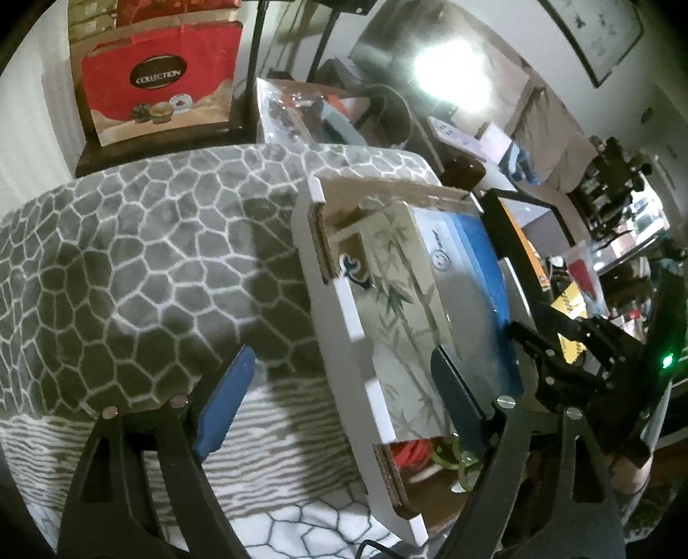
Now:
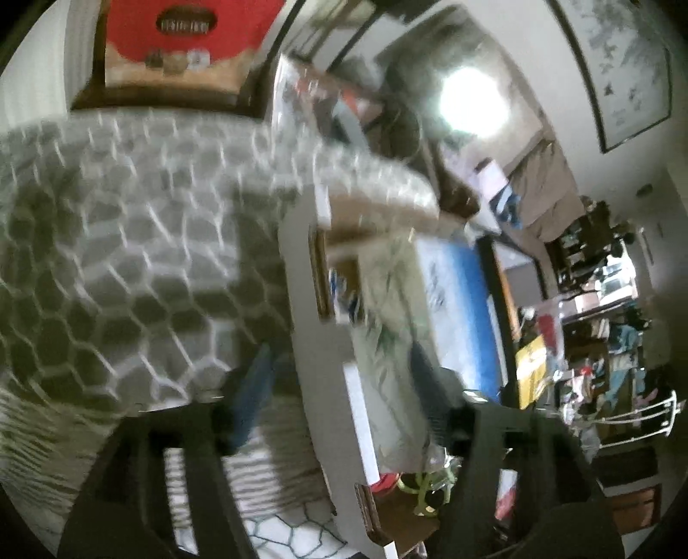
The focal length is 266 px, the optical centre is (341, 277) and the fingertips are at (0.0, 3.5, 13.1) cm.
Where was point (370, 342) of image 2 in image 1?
[380, 305]
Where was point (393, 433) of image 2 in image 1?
[413, 394]
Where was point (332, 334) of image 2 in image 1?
[335, 302]
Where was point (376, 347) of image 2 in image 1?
[386, 310]
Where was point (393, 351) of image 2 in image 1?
[402, 312]
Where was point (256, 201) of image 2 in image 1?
[257, 210]
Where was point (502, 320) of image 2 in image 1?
[524, 271]
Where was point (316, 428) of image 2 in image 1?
[342, 401]
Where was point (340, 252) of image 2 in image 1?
[344, 232]
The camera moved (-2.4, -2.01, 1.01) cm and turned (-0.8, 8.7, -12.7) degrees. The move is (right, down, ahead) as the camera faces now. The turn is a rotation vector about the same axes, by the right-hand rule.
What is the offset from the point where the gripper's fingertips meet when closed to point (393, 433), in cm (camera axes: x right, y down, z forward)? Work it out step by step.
Match in image 1: (413, 394)
Lens distortion: large, but it mostly cancels out here
Without the rotation = (413, 394) rotated by (0.8, -8.7, 12.7) degrees = (345, 395)
Parallax in x = 345 - 393 = -48 px
Pixels from centre = 345 - 341 = 4 px
Depth = (focal length × move right - pixels from centre × move ahead) / parallax = (266 × (-2.4) - 4 × 1.01) / (-48) = (-638.4 - 4.04) / (-48) = -642.44 / (-48) = 13.4 cm
Right of the camera ≈ 3.0 cm
Down from the camera ≈ 9.1 cm
From the fingertips = (right, down, depth) - fingertips = (3.0, 9.1, 13.4) - (0.0, 3.5, 13.1) = (3.0, 5.6, 0.3) cm
Between the fingers? no
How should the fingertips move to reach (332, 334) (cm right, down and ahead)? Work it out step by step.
Match in image 1: (335, 302)
Lens distortion: small
Without the rotation = (335, 302) rotated by (0.8, -8.7, 12.7) degrees = (289, 292)
Parallax in x = 289 - 332 = -43 px
Pixels from centre = 289 - 341 = -52 px
Depth = (focal length × move right - pixels from centre × move ahead) / parallax = (266 × (-2.4) - (-52) × 1.01) / (-43) = (-638.4 - (-52.52)) / (-43) = -585.88 / (-43) = 13.6 cm
Right of the camera = (x - centre x) × depth / focal length = (332 - 341) × 13.6 / 266 = -0.5 cm
Down from the camera = (y - centre y) × depth / focal length = (334 - 277) × 13.6 / 266 = 2.9 cm
From the fingertips = (right, down, depth) - fingertips = (-0.5, 2.9, 13.6) - (0.0, 3.5, 13.1) = (-0.5, -0.6, 0.5) cm
Between the fingers? maybe
